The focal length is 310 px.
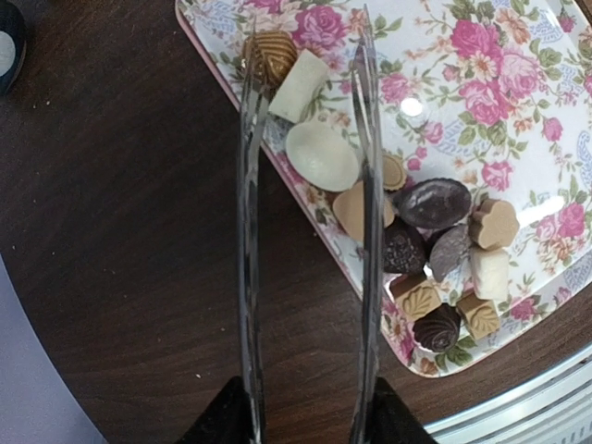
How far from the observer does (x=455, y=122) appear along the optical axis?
0.146 m

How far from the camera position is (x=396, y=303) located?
158mm

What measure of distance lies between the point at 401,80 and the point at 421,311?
0.123 metres

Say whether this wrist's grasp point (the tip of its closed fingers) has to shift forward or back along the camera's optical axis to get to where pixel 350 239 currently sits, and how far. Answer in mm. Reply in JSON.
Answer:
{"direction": "forward", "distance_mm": 71}

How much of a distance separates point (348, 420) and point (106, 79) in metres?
0.307

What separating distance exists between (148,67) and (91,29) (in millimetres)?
83

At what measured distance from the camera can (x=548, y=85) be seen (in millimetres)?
131

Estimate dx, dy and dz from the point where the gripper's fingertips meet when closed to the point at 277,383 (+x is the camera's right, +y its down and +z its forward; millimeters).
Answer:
(-20, 54, 108)

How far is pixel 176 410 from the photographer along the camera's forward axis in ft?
0.735

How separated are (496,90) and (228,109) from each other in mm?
155

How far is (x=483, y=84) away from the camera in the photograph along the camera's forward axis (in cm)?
13.9

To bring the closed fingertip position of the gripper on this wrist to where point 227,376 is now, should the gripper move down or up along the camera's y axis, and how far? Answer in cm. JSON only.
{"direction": "down", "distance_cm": 5.4}

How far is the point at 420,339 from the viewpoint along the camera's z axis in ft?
0.540

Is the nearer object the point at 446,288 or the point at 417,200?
the point at 417,200

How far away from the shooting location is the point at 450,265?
0.150m

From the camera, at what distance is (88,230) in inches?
8.00

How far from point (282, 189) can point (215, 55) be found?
84 millimetres

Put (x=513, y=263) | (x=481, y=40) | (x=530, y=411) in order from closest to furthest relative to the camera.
1. (x=481, y=40)
2. (x=513, y=263)
3. (x=530, y=411)

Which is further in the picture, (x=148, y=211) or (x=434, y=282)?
(x=148, y=211)

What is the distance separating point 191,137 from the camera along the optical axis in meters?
0.177

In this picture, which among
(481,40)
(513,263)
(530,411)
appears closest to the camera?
(481,40)

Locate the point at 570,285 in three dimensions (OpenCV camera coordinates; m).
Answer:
(0.165, 0.034, 0.143)

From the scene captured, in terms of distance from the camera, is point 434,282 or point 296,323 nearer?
point 434,282

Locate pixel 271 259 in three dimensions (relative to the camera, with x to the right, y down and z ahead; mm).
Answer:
(-19, 17, 183)

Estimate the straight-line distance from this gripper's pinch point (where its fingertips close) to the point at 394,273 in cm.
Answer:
8.3

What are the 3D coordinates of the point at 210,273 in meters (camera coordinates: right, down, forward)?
(-0.060, 0.027, 0.192)

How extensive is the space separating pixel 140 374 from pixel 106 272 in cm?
9.3
